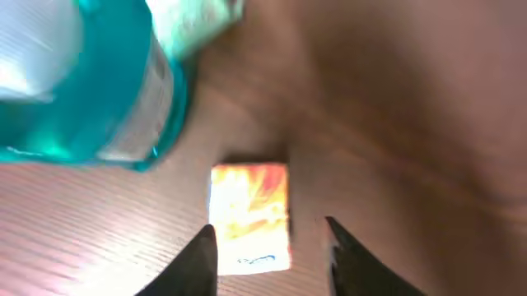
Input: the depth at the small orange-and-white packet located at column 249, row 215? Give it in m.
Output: 0.180 metres
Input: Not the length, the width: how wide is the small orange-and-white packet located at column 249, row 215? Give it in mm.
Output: 54 millimetres
